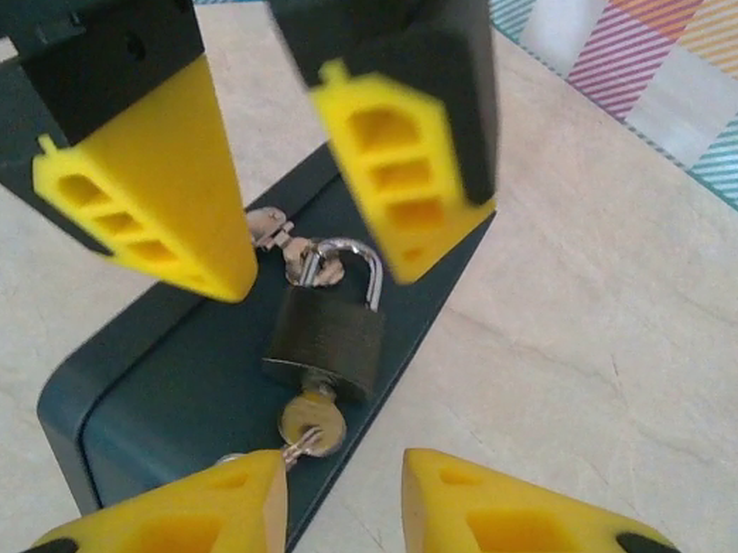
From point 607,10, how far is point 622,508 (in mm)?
506

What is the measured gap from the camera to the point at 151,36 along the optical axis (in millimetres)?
120

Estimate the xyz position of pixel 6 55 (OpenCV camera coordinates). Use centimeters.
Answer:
(-30.2, -18.4, 44.0)

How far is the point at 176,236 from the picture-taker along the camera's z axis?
0.407 ft

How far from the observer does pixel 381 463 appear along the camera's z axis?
28.3 centimetres

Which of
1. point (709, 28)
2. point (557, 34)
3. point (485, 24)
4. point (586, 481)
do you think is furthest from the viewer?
point (557, 34)

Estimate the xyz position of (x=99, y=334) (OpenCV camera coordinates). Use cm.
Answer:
(-7.6, 1.6, 15.2)

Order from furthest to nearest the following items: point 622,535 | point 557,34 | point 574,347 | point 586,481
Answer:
point 557,34 > point 574,347 > point 586,481 > point 622,535

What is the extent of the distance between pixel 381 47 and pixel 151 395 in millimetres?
111

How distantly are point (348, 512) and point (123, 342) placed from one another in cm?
15.6

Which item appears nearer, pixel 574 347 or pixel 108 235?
pixel 108 235

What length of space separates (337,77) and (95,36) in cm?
5.8

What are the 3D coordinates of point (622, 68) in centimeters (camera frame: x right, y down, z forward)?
(26.4, -21.7, 58.8)

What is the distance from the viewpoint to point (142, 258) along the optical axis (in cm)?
12.8

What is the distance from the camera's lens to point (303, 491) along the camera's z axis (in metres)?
0.14

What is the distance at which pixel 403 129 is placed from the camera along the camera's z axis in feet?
0.29

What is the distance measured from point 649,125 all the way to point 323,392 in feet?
1.83

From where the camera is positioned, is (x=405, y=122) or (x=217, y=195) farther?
(x=217, y=195)

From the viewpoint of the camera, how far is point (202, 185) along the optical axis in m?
0.14

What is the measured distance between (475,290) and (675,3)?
37.5 cm

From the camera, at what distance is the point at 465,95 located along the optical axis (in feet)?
0.26

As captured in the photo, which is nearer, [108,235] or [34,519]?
[108,235]

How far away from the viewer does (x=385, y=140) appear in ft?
0.30
